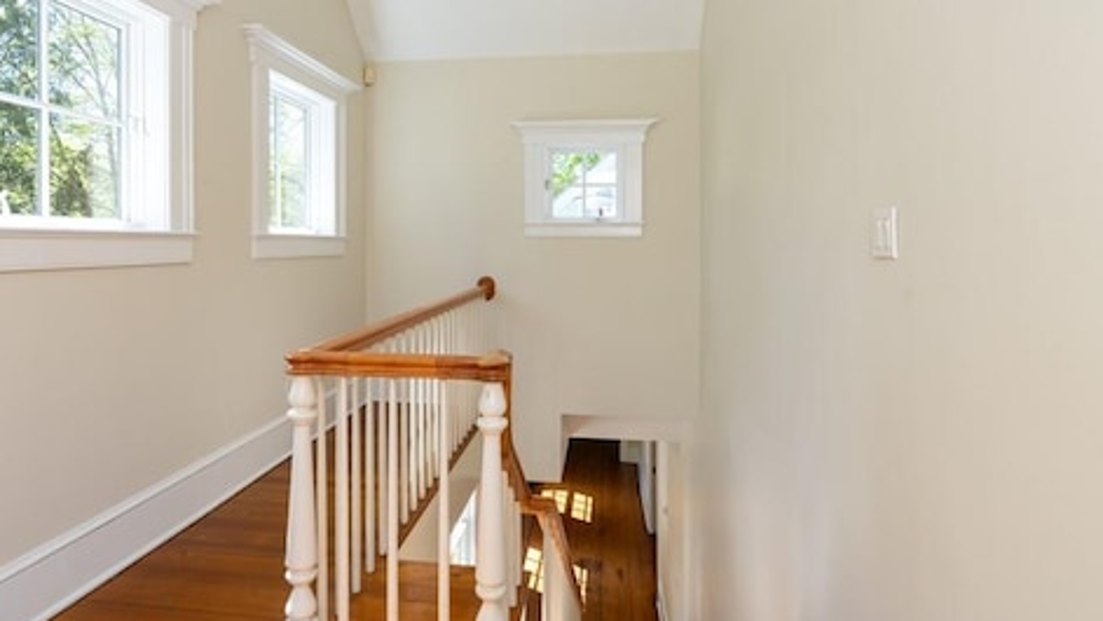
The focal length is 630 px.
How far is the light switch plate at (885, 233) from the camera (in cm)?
146.0
